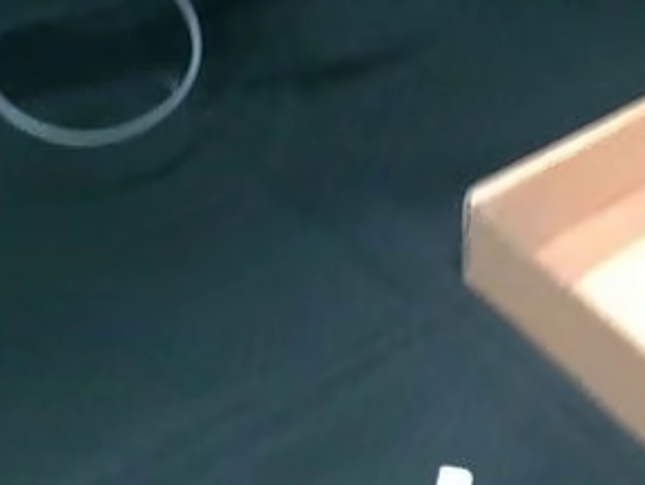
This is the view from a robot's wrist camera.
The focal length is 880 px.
Question: Need to know if pixel (552,168) is further from the camera than pixel (137,184). Return a boolean.
Answer: False

Question: Estimate how far from the lens pixel (184,132) is. Report lengths in centimetres. Roughly is fine. Number only.
Answer: 39

Question: How far apart are pixel (610,298) and pixel (184,132) in real space, point to point? Report lengths in centimetres. Roughly is fine. Number only.
Answer: 20

Question: When you look at this photo, can you tell me which of the two, pixel (135,150) or pixel (610,298), is positioned farther away from the camera that took it?
Answer: pixel (135,150)

Question: Say which is nearer to the lens: pixel (626,186) or pixel (487,112).
Answer: pixel (626,186)

Question: How far is pixel (552,168) located from pixel (626,186)? Report lengths in centimetres. Roughly is fine. Number only.
Answer: 5

Question: How far would I have to move to get from pixel (135,150) to pixel (137,184) in a straight line? Report lengths in centimetres. Roughly is fine. Number only.
Answer: 2

